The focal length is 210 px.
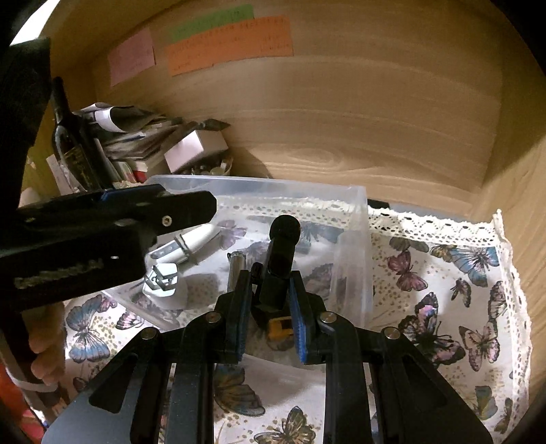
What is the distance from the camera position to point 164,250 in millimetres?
214

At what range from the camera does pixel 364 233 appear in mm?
138

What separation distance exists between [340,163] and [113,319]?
1.185ft

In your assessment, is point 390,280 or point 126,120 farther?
point 126,120

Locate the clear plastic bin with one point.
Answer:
(351,239)

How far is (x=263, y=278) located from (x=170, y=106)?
0.355m

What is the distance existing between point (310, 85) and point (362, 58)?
0.083m

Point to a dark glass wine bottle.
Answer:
(73, 150)

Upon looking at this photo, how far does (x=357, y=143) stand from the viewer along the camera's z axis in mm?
261

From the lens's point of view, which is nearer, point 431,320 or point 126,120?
point 431,320

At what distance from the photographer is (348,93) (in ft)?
0.721

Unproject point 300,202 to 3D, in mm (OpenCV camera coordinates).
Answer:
(42, -32, 267)

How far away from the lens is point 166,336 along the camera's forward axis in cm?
6.9

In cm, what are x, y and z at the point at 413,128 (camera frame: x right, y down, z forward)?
(19.9, -13.3, 21.3)

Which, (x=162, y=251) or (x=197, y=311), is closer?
(x=197, y=311)

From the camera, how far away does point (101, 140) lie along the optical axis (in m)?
0.242

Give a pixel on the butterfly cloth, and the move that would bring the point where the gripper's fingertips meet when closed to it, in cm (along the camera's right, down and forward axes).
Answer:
[443,290], offset (18.5, 3.1, 2.8)

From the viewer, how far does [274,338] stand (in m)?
0.154

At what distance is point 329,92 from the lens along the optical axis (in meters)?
0.228

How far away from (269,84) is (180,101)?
0.161 meters

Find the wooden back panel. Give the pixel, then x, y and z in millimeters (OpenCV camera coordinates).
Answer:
(341, 113), at (99, -152, 241)
